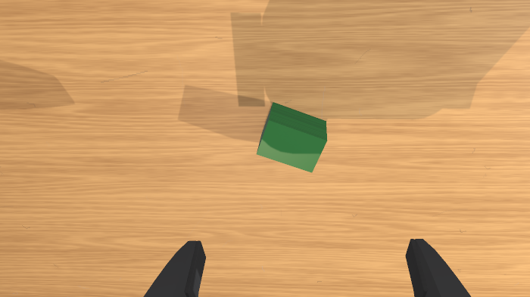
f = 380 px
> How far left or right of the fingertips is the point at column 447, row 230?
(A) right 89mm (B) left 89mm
(A) right 89mm
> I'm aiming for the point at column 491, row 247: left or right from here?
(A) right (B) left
(A) right
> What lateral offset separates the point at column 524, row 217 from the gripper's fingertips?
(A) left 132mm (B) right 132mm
(B) right 132mm
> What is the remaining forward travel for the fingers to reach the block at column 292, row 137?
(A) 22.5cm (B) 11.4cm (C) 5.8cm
(C) 5.8cm
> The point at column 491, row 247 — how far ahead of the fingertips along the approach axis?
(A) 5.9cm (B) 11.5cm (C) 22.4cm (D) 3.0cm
(A) 5.9cm
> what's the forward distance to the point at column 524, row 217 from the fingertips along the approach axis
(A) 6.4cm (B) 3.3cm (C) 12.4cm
(A) 6.4cm
